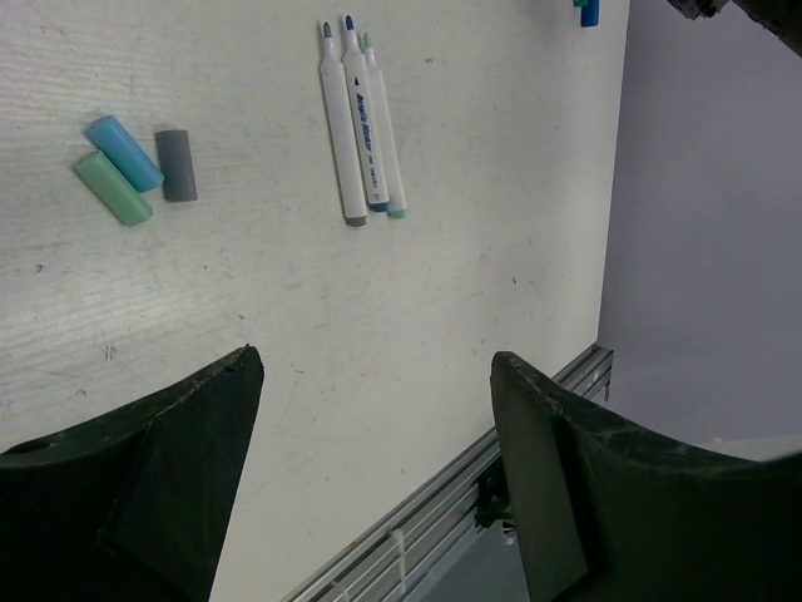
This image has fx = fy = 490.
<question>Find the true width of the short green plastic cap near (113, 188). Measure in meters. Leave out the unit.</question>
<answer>0.014</answer>
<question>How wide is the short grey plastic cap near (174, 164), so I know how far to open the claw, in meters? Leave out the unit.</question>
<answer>0.013</answer>
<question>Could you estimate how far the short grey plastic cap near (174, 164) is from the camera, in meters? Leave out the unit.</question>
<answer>0.214</answer>
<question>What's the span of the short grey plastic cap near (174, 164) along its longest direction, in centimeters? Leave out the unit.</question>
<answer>3.0</answer>
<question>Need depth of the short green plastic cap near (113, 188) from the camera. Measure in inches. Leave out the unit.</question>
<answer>7.7</answer>
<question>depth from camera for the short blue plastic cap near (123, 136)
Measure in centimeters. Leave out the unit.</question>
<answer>19.4</answer>
